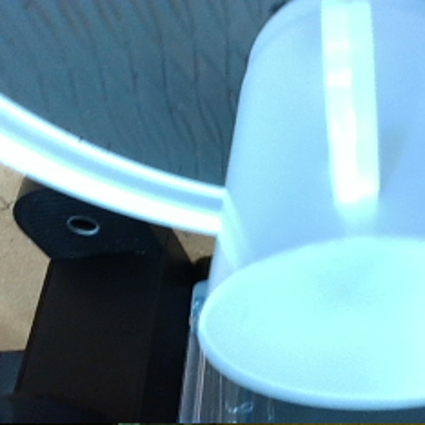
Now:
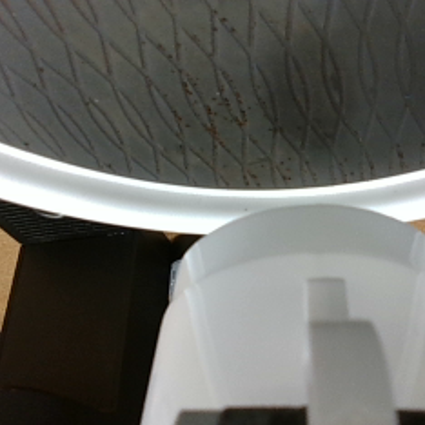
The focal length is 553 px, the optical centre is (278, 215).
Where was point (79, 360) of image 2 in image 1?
[102, 374]
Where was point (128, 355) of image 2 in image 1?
[150, 371]
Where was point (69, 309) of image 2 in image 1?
[95, 324]
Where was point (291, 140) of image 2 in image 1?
hidden
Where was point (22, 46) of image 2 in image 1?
[123, 52]
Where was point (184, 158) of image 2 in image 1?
hidden
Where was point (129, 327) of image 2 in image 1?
[153, 344]
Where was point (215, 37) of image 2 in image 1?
hidden
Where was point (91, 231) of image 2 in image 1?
[120, 249]
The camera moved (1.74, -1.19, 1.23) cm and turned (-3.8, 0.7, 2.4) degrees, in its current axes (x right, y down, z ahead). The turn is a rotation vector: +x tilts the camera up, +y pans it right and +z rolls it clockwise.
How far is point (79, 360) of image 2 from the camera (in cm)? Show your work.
Same point in image 1: (102, 374)
Lens distortion: small
With the camera's turn undone = (102, 374) rotated by (3.8, -0.7, -2.4) degrees = (104, 343)
Disparity in x = 104 - 79 = 25 px
Pixels from centre = 104 - 278 = -174 px
Depth = (focal length * move right - pixels from centre * move ahead) / disparity = (553 * 1.74 - (-174) * 1.23) / 25 = (962.22 - (-214.02)) / 25 = 1176.24 / 25 = 47.0 cm
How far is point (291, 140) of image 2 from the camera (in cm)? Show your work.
Same point in image 1: hidden, so can't triangulate
Estimated depth ≈ 17.6 cm
